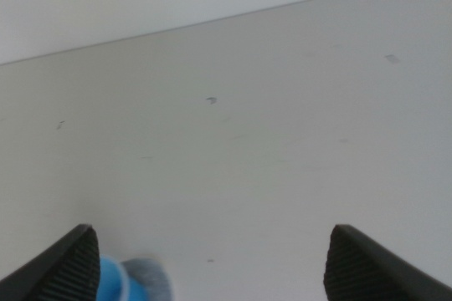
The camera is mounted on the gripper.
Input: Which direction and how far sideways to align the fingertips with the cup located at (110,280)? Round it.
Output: Around 8 cm to the left.
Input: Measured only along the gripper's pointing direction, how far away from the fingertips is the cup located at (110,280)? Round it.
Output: 19 cm along the approach axis.
